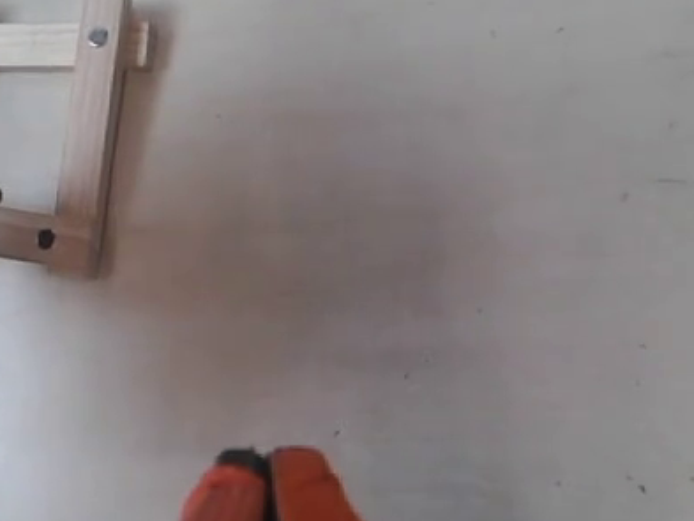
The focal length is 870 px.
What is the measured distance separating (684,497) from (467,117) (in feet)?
0.435

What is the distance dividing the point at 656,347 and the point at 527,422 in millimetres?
43

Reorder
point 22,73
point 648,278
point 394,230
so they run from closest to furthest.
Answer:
point 648,278 < point 394,230 < point 22,73

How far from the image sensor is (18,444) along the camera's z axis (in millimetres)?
310

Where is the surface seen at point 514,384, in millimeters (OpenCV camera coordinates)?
(51, 38, 272)

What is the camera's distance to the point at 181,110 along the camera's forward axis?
322mm

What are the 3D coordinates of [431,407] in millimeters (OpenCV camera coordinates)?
(27, 46, 277)

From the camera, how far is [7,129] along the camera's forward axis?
13.34 inches

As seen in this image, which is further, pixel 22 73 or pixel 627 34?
pixel 22 73

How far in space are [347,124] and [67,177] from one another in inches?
4.16

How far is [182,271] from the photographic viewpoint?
30.8cm

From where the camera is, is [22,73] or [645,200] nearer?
[645,200]

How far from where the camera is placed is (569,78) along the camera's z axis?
0.945 feet

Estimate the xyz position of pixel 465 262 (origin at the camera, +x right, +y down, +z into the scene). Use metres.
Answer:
(0.038, 0.001, 0.284)

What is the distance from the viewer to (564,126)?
11.23 inches

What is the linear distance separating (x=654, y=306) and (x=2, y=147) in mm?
245

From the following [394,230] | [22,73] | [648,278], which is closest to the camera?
[648,278]

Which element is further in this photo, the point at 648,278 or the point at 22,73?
the point at 22,73

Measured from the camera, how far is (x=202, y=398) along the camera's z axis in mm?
297

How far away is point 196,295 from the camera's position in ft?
1.001

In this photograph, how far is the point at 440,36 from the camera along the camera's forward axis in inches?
11.89

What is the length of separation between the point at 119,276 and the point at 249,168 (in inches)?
2.46

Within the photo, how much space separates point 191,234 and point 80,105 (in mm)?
66
